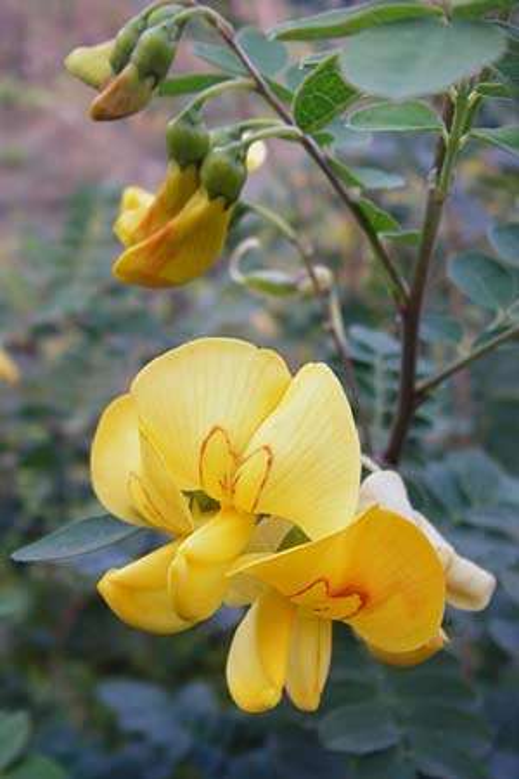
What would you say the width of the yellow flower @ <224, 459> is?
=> 24 mm.
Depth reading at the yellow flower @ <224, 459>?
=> 159 mm.
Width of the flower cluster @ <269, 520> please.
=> 38 mm.
